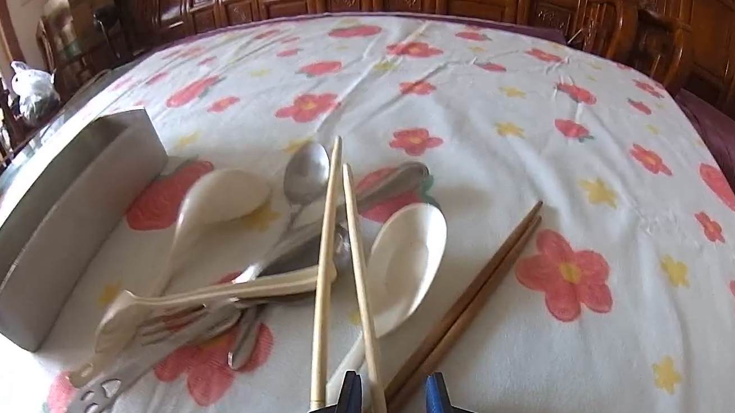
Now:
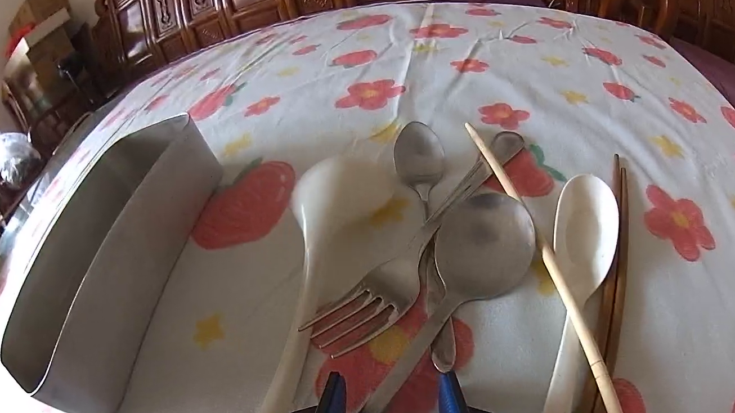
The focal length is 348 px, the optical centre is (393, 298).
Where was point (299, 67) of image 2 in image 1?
[272, 70]
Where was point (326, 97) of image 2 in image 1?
[273, 104]
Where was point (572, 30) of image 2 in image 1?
[559, 64]
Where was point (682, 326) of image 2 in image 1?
[512, 390]
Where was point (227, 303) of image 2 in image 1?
[127, 276]
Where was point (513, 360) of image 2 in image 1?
[297, 375]
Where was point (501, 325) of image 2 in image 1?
[299, 341]
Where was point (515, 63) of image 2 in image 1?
[466, 89]
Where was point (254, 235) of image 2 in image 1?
[163, 223]
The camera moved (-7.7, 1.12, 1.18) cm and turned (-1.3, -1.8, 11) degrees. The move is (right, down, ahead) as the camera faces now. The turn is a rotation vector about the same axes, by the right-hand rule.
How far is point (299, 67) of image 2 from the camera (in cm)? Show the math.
Same point in image 1: (272, 70)
Lens distortion: too large to triangulate
Depth ~ 31.1 cm
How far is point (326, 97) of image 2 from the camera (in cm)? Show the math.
Same point in image 1: (273, 104)
Lens distortion: too large to triangulate
Depth ~ 25.8 cm
